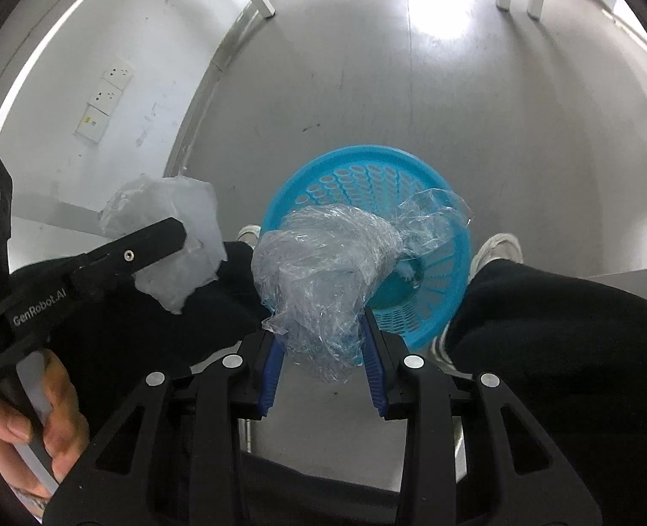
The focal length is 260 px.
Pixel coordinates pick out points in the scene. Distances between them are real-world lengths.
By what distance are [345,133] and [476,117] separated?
1.125 feet

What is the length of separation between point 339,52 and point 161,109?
0.595 m

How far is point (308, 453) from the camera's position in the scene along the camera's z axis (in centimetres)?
53.0

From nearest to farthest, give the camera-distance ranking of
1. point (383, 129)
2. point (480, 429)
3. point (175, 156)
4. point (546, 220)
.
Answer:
point (480, 429)
point (546, 220)
point (383, 129)
point (175, 156)

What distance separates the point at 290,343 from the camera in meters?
0.113

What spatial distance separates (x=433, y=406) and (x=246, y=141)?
780 millimetres

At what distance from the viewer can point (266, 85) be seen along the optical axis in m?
0.692

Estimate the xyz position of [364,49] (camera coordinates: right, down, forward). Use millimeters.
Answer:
(128, -652, 600)

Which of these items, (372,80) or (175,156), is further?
(175,156)

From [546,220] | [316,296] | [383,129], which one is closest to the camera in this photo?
[316,296]

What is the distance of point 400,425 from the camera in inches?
18.90

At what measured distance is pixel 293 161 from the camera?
0.625m

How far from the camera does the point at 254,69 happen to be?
0.723 meters

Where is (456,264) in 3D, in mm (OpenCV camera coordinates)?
(157, 3, 282)

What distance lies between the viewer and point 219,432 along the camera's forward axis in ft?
0.169

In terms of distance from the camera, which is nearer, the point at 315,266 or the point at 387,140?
the point at 315,266

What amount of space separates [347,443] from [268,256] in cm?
58.2

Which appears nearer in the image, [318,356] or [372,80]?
[318,356]

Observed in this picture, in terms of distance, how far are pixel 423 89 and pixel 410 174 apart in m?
0.435

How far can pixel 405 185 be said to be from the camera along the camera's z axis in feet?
1.147

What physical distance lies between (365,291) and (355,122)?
1.945 ft

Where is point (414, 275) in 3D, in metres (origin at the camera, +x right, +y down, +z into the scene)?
(0.181, 0.025, 0.502)

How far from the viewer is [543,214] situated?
0.425 metres
